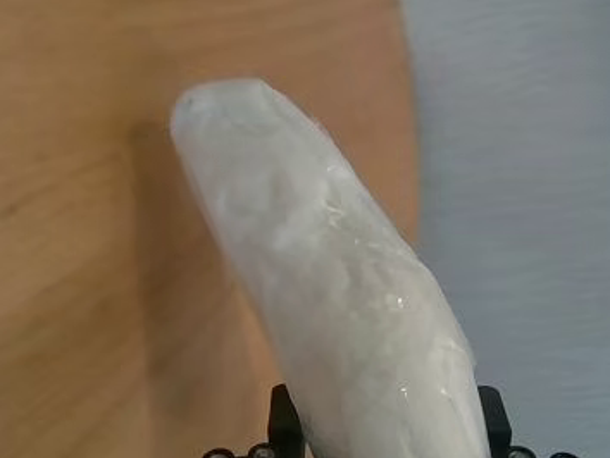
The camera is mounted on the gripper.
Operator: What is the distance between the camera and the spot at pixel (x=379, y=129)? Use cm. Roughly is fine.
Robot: 37 cm
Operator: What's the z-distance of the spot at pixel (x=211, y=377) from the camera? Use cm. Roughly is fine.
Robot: 21 cm
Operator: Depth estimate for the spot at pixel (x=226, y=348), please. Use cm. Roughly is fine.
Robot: 22 cm
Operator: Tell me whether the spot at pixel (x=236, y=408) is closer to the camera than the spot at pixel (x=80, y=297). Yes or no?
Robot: no
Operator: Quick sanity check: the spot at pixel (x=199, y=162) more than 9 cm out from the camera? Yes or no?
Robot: yes
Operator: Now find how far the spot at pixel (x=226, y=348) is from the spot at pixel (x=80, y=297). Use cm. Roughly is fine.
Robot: 6 cm
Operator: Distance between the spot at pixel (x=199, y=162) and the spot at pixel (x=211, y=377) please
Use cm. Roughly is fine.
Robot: 8 cm
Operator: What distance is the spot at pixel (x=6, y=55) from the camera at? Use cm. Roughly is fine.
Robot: 17 cm
